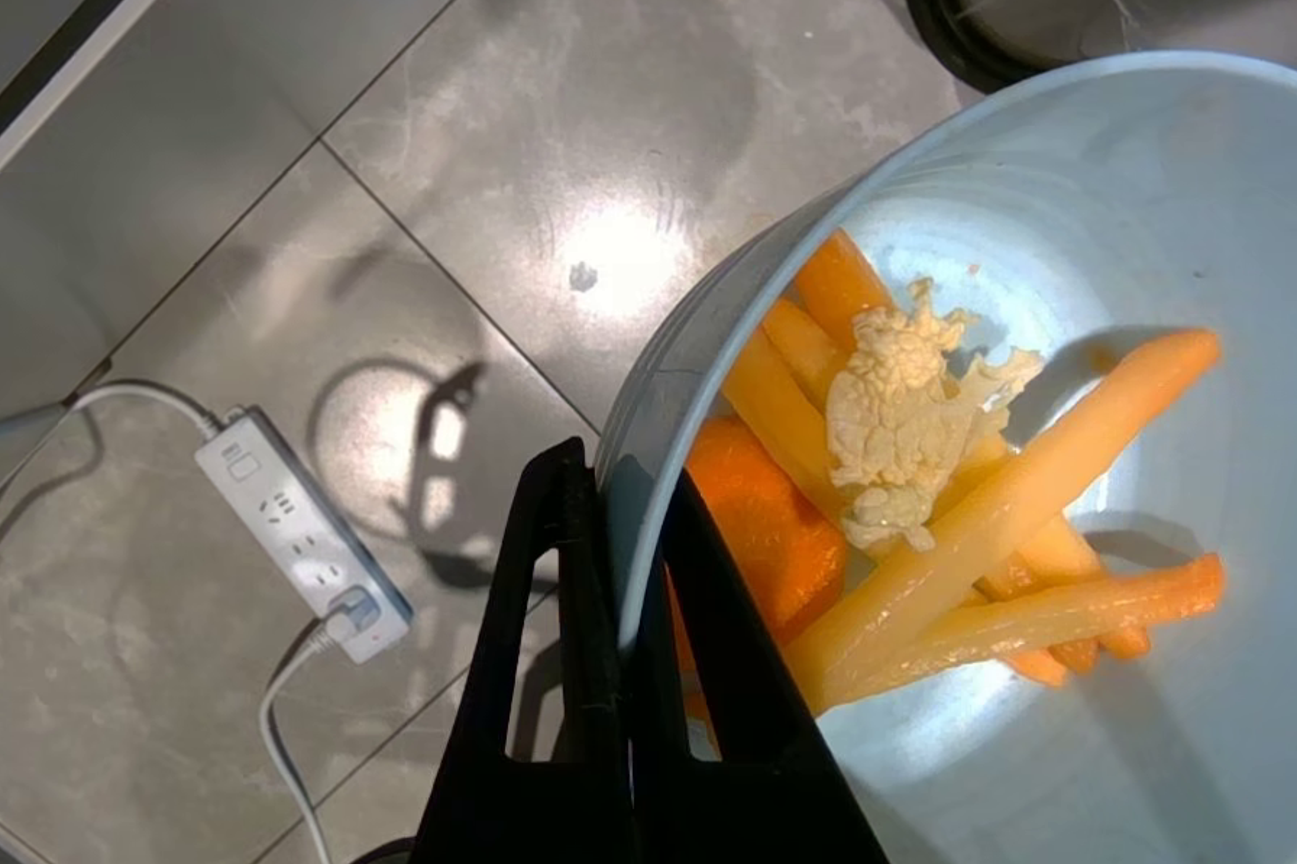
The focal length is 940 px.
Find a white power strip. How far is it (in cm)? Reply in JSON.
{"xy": [300, 531], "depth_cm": 72.1}
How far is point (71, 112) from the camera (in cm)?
29.7
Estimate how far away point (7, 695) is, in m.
0.778
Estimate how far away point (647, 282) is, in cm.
71.6
